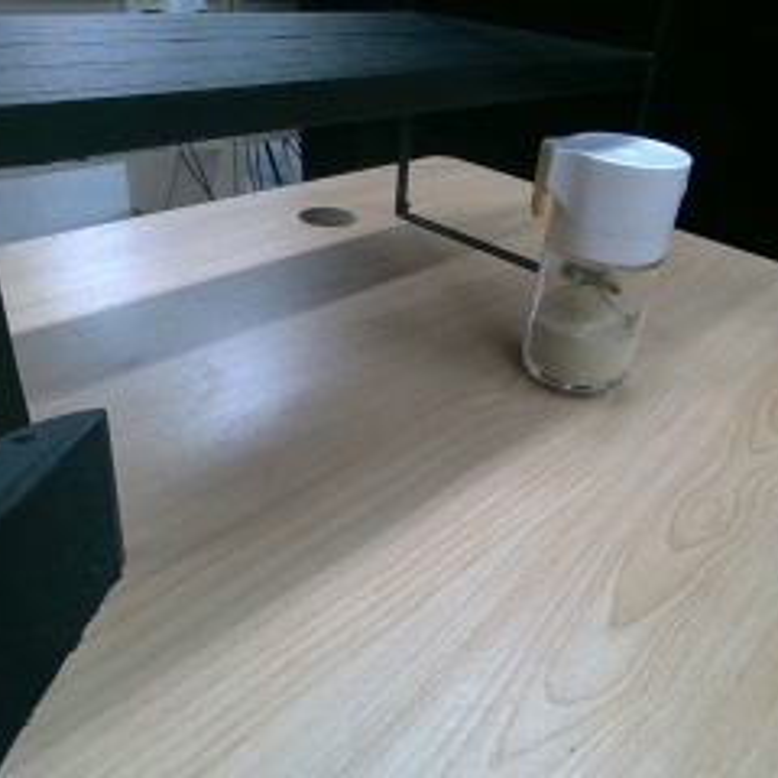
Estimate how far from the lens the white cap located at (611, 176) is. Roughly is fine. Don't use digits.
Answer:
Three hundred seventy-eight millimetres
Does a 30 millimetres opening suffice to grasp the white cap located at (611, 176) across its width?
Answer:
No
